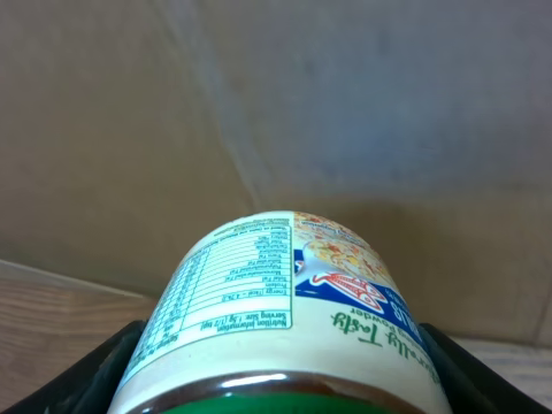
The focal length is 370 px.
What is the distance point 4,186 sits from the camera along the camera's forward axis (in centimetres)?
28.2

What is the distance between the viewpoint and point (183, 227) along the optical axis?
0.787ft

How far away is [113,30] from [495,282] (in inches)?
8.20

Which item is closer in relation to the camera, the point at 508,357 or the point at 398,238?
the point at 398,238

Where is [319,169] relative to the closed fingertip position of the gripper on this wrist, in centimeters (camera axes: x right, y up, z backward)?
(1.7, 5.1, -7.1)

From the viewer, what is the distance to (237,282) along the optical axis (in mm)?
74

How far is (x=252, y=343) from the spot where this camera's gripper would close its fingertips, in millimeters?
37

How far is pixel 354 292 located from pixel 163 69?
12.4cm

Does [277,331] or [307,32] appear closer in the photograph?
[277,331]

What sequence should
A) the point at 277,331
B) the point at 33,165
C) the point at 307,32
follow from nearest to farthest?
1. the point at 277,331
2. the point at 307,32
3. the point at 33,165

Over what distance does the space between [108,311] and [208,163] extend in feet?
0.753

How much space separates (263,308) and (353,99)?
3.72 inches

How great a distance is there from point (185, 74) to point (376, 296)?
0.119 meters

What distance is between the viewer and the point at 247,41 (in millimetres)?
132

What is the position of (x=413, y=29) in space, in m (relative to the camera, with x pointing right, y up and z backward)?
(0.042, 0.054, -0.111)

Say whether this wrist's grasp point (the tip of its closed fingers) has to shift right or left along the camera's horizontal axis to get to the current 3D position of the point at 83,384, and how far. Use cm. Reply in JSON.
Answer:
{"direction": "left", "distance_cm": 3.5}

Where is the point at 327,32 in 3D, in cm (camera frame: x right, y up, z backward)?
(1.7, 5.7, -12.1)

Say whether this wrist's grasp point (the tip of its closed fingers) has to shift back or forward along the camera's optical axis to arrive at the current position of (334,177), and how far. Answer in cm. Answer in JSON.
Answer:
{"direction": "forward", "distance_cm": 7.2}

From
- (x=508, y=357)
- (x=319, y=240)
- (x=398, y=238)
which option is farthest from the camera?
(x=508, y=357)

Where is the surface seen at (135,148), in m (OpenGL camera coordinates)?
(-0.073, 0.030, -0.196)

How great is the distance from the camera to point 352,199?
17.3cm

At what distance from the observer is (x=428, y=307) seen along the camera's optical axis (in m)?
0.220

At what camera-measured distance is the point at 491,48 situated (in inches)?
4.26

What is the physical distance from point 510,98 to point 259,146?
3.83 inches

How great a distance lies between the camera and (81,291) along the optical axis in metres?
0.375

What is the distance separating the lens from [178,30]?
13.7 centimetres

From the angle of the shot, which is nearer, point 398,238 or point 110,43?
point 110,43
